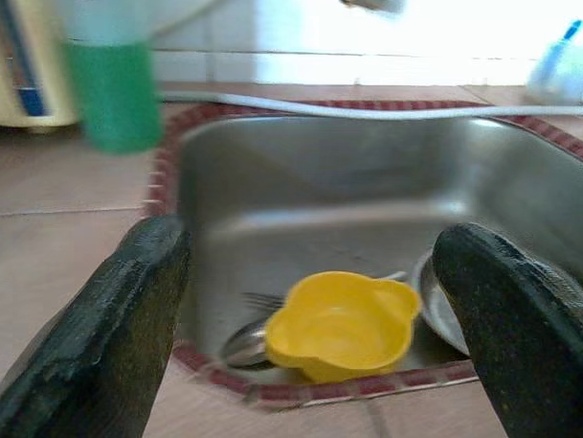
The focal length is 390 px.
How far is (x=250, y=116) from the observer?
413 mm

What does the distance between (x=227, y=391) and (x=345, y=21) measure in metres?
0.449

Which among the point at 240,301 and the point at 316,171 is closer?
the point at 240,301

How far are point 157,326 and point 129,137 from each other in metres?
0.265

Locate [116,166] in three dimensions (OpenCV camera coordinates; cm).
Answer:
(-13.6, -4.1, 29.2)

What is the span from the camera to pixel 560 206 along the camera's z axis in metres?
0.407

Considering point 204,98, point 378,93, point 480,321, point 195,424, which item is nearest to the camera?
point 480,321

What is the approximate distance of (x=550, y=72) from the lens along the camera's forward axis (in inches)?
17.80

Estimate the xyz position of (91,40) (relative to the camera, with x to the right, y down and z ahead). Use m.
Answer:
(-0.137, -0.122, 0.256)

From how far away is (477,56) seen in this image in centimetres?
52.7

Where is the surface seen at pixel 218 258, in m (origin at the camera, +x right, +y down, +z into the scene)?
(-0.082, 0.044, 0.426)

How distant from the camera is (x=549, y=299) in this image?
6.6cm

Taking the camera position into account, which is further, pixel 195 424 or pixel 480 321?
pixel 195 424

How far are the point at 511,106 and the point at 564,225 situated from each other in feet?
0.503

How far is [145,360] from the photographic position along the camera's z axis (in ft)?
0.233

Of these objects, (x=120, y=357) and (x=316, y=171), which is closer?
(x=120, y=357)

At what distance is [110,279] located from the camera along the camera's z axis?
0.068 m

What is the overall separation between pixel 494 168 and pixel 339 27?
10.23 inches

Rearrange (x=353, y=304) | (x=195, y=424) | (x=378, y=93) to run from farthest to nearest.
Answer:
1. (x=378, y=93)
2. (x=353, y=304)
3. (x=195, y=424)

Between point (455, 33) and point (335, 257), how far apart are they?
33.9 centimetres

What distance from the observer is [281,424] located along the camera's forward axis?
0.145m

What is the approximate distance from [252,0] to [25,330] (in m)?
0.404

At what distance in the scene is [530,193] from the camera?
44.0 centimetres
